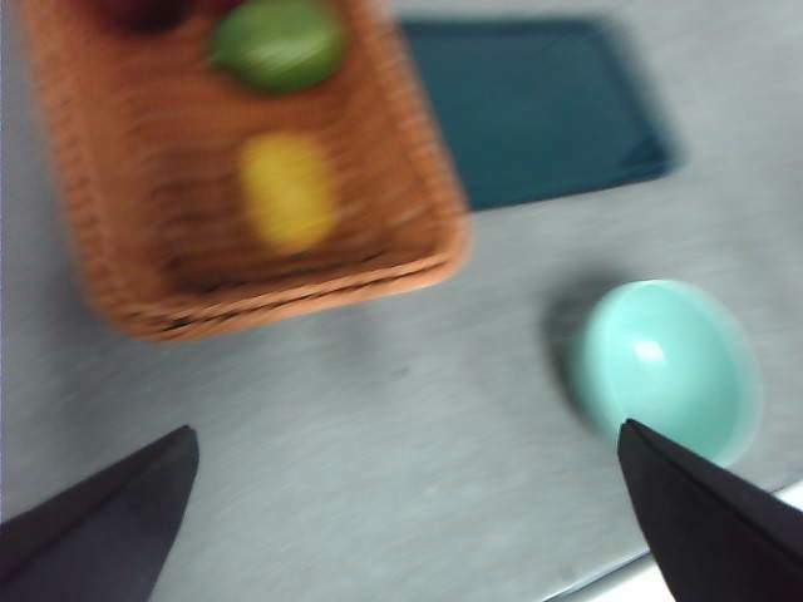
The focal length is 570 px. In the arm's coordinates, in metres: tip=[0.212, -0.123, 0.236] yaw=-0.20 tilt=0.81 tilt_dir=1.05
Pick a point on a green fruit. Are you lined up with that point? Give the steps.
Green fruit: pixel (277, 44)
Going straight down, the gripper lands at: (290, 503)
Offset right in the picture ≈ -0.036 m
Offset up in the picture ≈ 0.247 m
Picture right, in the arm's axes = (cos(yaw), sin(yaw)) = (cos(-0.20), sin(-0.20)) = (0.980, -0.199)
Picture up, in the arm's axes = (-sin(yaw), cos(yaw)) = (0.199, 0.980)
Move = offset right × picture right + offset up × picture up = -0.036 × (0.980, -0.199) + 0.247 × (0.199, 0.980) = (0.014, 0.249) m
New position = tip + move = (0.212, -0.123) + (0.014, 0.249) = (0.226, 0.126) m
Length of the move = √(0.014² + 0.249²) = 0.249 m
Lined up (within 0.02 m)? 0.249 ≥ 0.02, so no
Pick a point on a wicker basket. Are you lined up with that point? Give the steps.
Wicker basket: pixel (148, 126)
Going straight down, the gripper lands at: (290, 503)
Offset right in the picture ≈ -0.103 m
Offset up in the picture ≈ 0.209 m
Picture right, in the arm's axes = (cos(yaw), sin(yaw)) = (cos(-0.20), sin(-0.20)) = (0.980, -0.199)
Picture up, in the arm's axes = (-sin(yaw), cos(yaw)) = (0.199, 0.980)
Move = offset right × picture right + offset up × picture up = -0.103 × (0.980, -0.199) + 0.209 × (0.199, 0.980) = (-0.059, 0.225) m
New position = tip + move = (0.212, -0.123) + (-0.059, 0.225) = (0.153, 0.102) m
Length of the move = √((-0.059)² + 0.225²) = 0.233 m
Lined up (within 0.02 m)? 0.233 ≥ 0.02, so no
